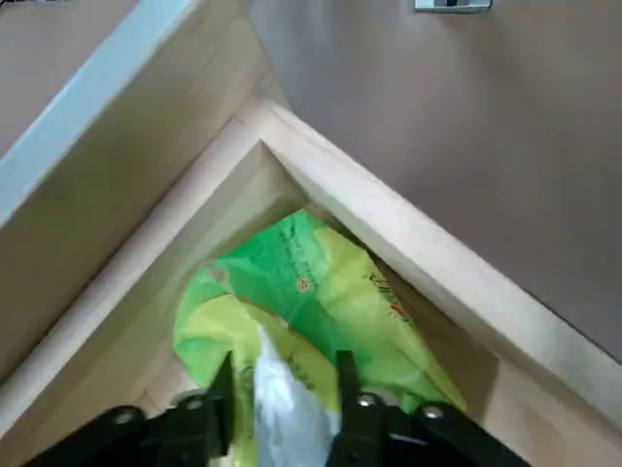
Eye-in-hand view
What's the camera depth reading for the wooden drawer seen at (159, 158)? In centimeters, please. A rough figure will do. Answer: 14
